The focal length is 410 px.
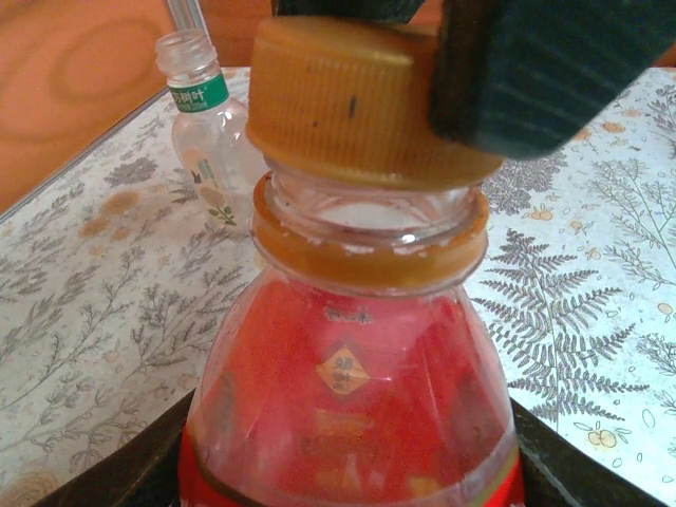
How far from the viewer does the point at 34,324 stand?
0.329m

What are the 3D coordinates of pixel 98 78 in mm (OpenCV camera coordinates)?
(-340, -247, 579)

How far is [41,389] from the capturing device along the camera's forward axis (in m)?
0.284

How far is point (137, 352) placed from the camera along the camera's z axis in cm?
29.6

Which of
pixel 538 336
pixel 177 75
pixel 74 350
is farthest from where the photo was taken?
pixel 74 350

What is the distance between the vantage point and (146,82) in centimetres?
65.9

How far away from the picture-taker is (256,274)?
1.103 feet

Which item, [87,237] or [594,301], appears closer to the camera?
[594,301]

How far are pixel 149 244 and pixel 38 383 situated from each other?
14.2 centimetres

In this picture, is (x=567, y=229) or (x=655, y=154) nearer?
(x=567, y=229)

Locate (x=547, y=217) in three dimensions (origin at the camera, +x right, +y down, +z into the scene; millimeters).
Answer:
(172, -29, 339)

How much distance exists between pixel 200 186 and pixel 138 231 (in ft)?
0.342

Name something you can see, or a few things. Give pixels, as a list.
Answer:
- clear bottle [206, 127]
- red bottle [349, 391]

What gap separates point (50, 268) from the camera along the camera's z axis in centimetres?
37.5

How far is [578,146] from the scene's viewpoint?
40.1cm

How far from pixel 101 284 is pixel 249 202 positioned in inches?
5.72

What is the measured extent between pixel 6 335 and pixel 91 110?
37.6 centimetres

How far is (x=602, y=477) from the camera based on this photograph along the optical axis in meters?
0.055
